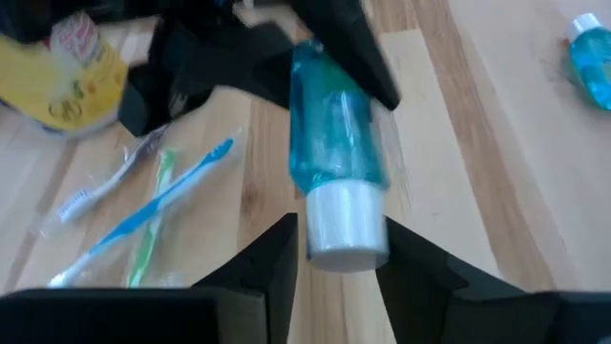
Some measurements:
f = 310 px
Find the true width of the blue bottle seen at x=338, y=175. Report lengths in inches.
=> 1.2 in
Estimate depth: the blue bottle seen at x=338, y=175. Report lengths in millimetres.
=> 94 mm
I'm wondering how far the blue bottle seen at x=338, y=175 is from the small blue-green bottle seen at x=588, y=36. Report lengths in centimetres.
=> 29.8 cm
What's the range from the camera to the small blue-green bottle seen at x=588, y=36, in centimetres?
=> 25.4 cm
